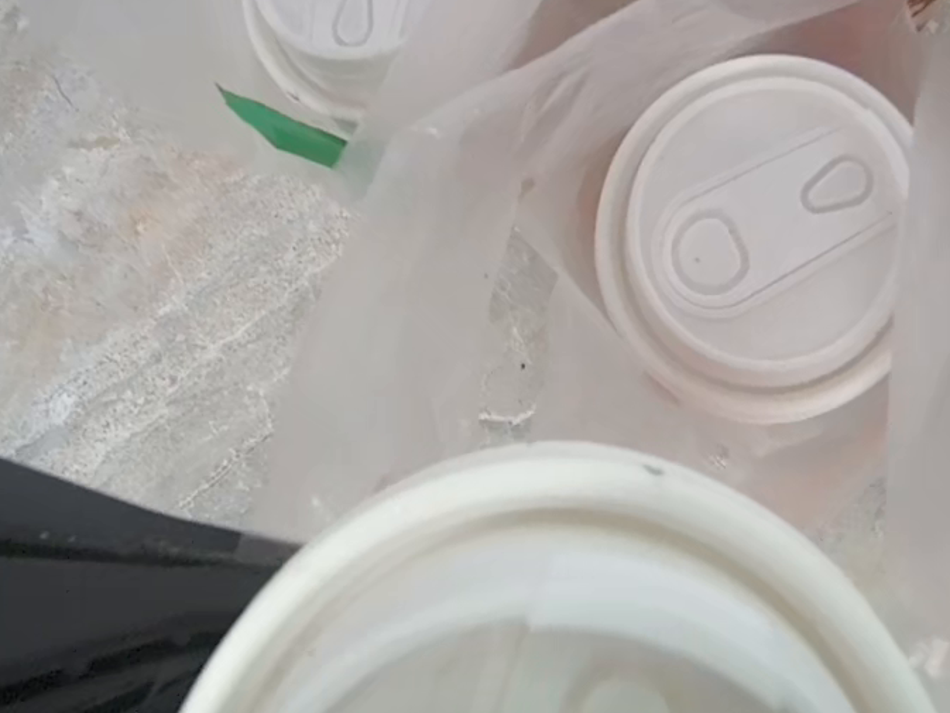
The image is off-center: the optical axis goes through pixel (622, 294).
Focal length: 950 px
Measured from the camera, what are the coordinates of the white lid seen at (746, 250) along x forward, y right, z down? Please use centimeters.
Answer: (24.7, 4.3, -1.1)
